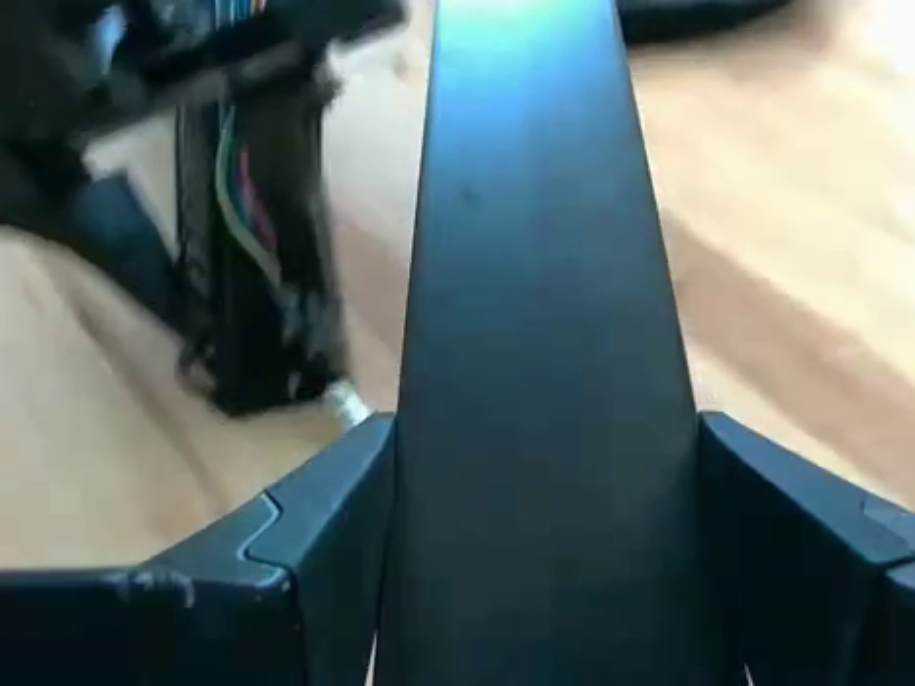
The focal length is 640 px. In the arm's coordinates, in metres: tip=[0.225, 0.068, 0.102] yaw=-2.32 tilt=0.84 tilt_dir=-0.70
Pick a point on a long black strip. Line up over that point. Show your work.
Long black strip: pixel (541, 588)
Spot straight below the gripper: (548, 442)
Error right in the image: about -0.002 m
Error up in the image: about -0.025 m
Image right, in the arm's axes = (cos(yaw), sin(yaw)) = (cos(-2.32), sin(-2.32)) = (-0.681, -0.732)
Image up, in the arm's axes = (-sin(yaw), cos(yaw)) = (0.732, -0.681)
Move = error right * image right + error up * image up = -0.002 * (-0.681, -0.732) + (-0.025) * (0.732, -0.681) = (-0.017, 0.018) m
Target = tip + move = (0.225, 0.068) + (-0.017, 0.018) = (0.208, 0.086) m
Length of the move = sqrt((-0.017)^2 + 0.018^2) = 0.025 m
Already lined up (within 0.02 m)? 0.025 >= 0.02, so no
